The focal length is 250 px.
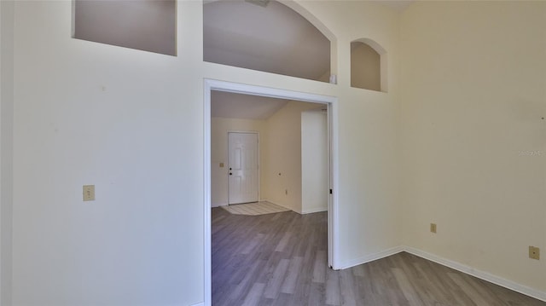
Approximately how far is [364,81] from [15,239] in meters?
4.75

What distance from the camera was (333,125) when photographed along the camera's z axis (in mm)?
2990

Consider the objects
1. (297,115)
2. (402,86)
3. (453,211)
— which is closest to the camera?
(453,211)

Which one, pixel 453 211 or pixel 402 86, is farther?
pixel 402 86

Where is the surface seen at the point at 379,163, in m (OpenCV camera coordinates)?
(1.46, 0.14, 3.38)

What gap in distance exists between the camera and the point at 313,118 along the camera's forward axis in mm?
5910

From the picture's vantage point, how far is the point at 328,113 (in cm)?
307

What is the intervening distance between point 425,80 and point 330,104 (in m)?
1.44

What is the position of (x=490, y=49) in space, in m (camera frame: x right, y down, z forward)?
(2.39, -1.14, 2.71)

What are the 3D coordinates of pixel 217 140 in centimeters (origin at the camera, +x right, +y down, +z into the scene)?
(-148, -34, 664)

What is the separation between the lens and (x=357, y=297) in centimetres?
241

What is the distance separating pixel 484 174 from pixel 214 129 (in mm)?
5547

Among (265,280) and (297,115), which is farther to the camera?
(297,115)

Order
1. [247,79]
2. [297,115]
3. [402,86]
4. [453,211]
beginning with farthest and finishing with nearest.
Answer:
[297,115]
[402,86]
[453,211]
[247,79]

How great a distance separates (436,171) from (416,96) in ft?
3.47

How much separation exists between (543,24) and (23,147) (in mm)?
4420

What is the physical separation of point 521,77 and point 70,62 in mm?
4007

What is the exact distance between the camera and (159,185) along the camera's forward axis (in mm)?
2025

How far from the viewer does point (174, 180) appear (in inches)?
82.0

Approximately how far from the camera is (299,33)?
402 cm

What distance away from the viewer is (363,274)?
286cm

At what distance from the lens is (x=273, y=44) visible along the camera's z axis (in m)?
4.17

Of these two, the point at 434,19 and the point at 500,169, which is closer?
the point at 500,169
